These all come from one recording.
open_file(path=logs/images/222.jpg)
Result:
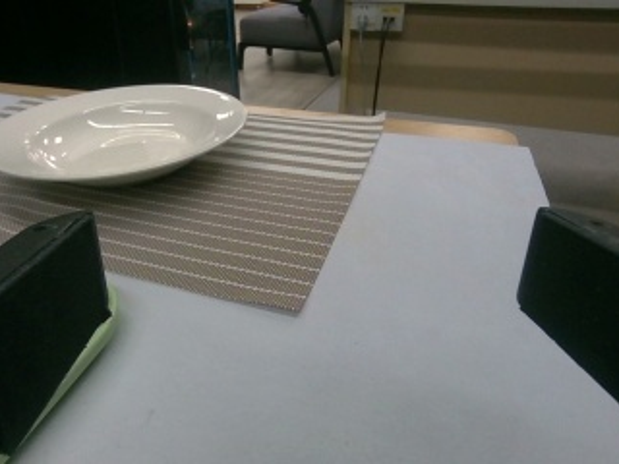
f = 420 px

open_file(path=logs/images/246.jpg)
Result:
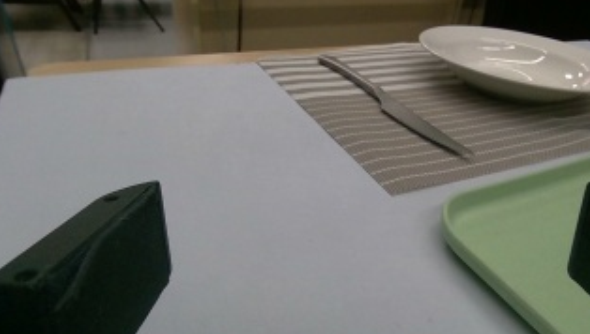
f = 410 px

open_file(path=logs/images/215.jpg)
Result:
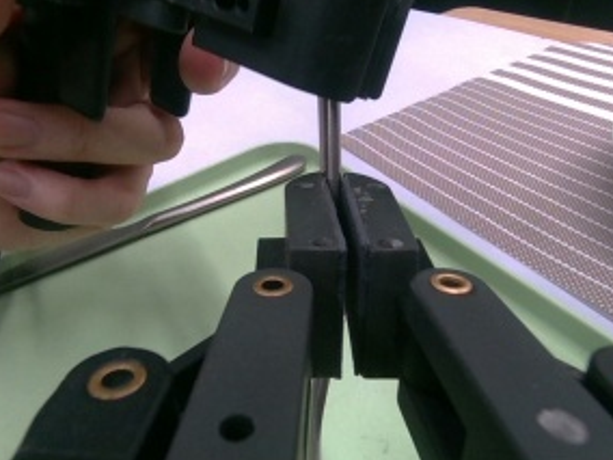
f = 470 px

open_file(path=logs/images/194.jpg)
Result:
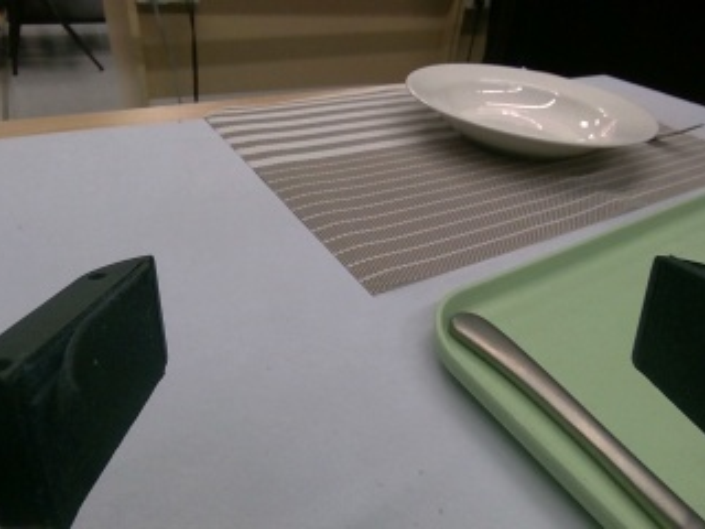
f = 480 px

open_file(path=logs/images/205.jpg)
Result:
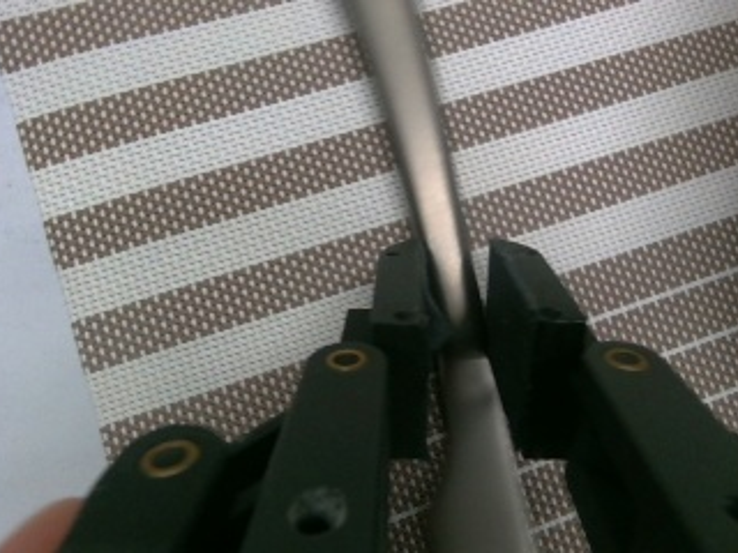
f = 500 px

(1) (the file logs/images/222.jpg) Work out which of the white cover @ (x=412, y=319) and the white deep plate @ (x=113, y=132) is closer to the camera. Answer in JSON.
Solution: {"estimate": "white cover"}
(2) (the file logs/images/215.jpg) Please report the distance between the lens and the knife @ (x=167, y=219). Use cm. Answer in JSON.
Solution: {"estimate_cm": 28.2}
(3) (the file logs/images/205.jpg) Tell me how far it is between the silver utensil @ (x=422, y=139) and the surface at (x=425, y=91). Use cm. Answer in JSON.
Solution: {"estimate_cm": 1.2}
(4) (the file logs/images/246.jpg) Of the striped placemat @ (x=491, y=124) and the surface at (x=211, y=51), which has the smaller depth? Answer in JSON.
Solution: {"estimate": "striped placemat @ (x=491, y=124)"}
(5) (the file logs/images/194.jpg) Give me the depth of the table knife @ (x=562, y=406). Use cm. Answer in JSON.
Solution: {"estimate_cm": 17.9}
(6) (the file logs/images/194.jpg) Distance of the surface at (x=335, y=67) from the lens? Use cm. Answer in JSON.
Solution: {"estimate_cm": 172.3}
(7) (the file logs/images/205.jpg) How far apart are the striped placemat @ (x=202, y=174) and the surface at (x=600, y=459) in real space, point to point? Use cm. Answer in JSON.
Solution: {"estimate_cm": 9.6}
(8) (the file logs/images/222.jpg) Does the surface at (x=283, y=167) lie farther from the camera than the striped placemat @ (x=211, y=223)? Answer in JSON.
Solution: {"estimate": true}
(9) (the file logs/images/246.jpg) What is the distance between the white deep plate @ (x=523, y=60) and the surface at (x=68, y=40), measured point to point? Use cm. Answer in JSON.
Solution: {"estimate_cm": 300.6}
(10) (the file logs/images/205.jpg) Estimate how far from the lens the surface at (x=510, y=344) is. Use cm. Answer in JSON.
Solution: {"estimate_cm": 8.2}
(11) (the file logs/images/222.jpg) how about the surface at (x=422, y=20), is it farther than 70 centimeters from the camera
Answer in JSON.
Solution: {"estimate": true}
